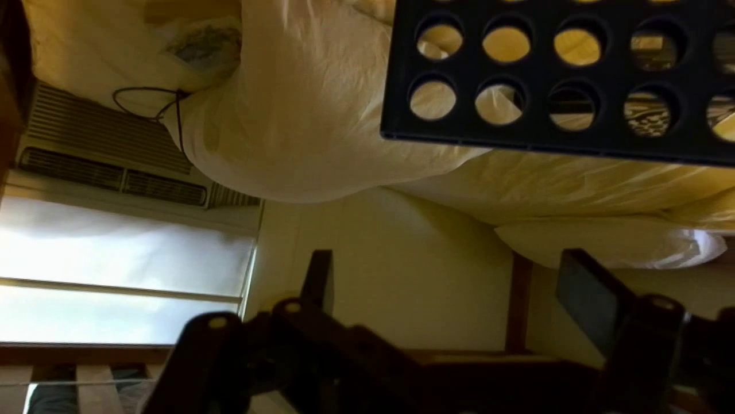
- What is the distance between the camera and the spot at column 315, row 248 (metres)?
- Around 1.410 metres.
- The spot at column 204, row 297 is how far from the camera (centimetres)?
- Its depth is about 121.8 centimetres.
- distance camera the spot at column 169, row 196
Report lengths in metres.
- 1.159 metres or so.
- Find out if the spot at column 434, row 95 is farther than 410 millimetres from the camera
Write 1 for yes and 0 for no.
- 1
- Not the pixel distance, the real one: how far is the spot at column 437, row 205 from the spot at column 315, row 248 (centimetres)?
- My estimate is 55.8 centimetres.
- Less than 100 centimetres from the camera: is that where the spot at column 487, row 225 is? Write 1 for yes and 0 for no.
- 0
